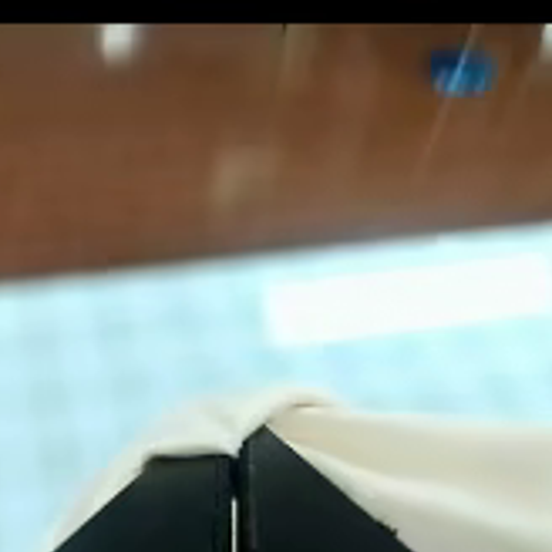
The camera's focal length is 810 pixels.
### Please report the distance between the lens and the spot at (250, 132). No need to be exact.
Relative to the camera, the spot at (250, 132) sits at a depth of 44 inches.

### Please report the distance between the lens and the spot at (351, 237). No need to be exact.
Relative to the camera, the spot at (351, 237) sits at a depth of 39 inches.

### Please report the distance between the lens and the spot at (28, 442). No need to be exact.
Relative to the camera, the spot at (28, 442) sits at a depth of 29 inches.

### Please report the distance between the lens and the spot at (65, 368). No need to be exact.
Relative to the camera, the spot at (65, 368) sits at a depth of 32 inches.

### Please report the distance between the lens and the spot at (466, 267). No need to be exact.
Relative to the camera, the spot at (466, 267) sits at a depth of 39 inches.

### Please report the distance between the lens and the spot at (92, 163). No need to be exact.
Relative to the camera, the spot at (92, 163) sits at a depth of 40 inches.

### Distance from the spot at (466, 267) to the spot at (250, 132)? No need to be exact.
The 3D distance between the spot at (250, 132) and the spot at (466, 267) comes to 14 inches.

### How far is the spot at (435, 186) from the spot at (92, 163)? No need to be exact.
distance from the spot at (435, 186) to the spot at (92, 163) is roughly 18 inches

